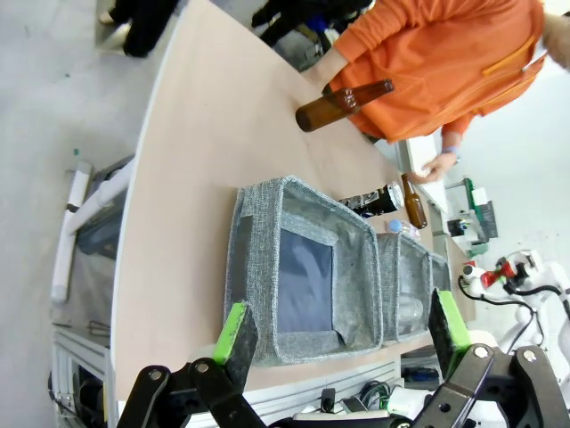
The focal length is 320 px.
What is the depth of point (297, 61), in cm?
218.6
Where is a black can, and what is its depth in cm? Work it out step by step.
Location: (386, 200)
Edge pixels: (369, 192), (377, 215)
Size in the image = √((377 - 369)² + (215 - 192)²) = 24 px
Real size ≈ 4.6 cm
Distance from the camera = focal length × real size / size in the image = 320 × 4.6 / 24 = 61.3 cm
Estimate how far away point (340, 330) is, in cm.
54.3
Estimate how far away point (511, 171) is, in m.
2.435
